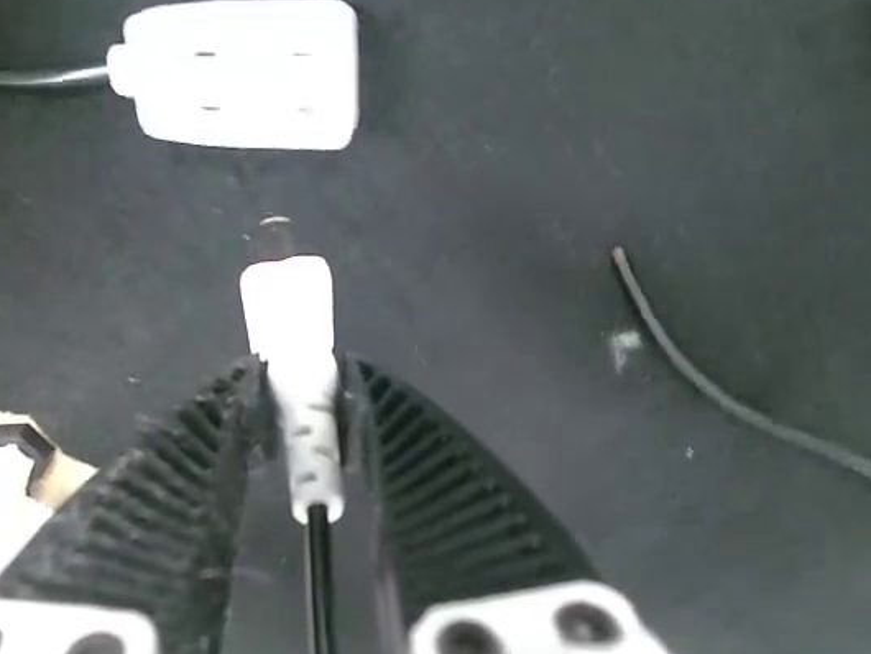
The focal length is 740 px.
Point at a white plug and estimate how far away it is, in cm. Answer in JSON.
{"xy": [217, 71], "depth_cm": 16.9}
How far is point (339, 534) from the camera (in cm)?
25.3
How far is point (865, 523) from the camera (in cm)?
24.2
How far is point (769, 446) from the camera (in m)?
0.230
